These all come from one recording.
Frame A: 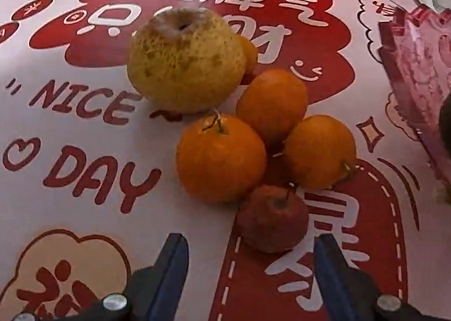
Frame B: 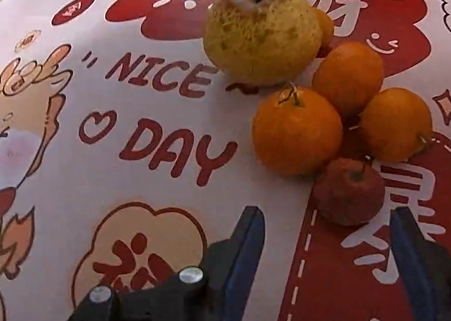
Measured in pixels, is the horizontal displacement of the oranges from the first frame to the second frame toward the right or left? Right.
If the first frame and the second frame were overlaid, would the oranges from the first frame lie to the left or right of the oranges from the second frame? Left.
